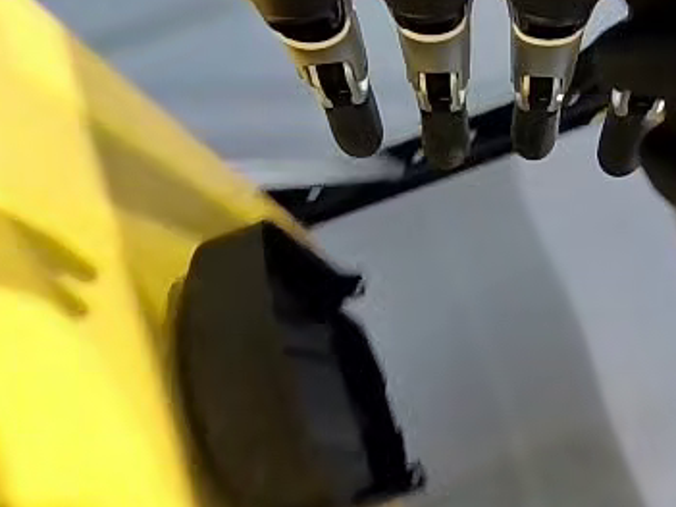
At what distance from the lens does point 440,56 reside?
16.2 centimetres

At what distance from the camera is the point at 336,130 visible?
18.5cm

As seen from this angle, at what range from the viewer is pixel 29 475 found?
0.14 m

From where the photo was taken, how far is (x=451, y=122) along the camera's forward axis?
187 mm

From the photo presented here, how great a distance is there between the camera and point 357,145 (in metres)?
0.19

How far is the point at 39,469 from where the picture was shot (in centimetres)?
14.7

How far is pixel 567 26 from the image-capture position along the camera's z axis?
14.8 cm

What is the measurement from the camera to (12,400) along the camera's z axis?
0.15 m
